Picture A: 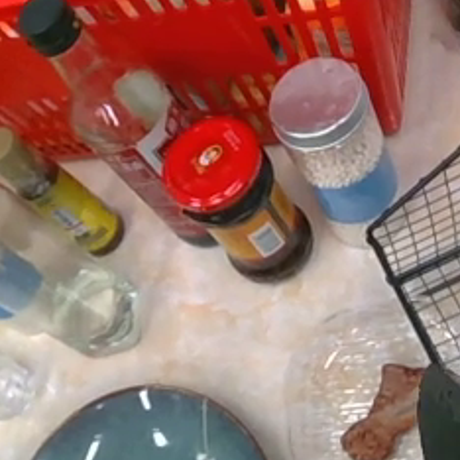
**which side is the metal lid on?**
right

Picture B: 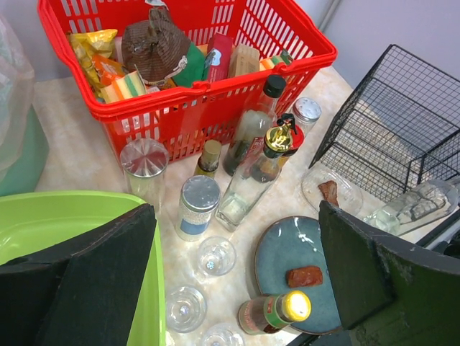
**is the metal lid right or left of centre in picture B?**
left

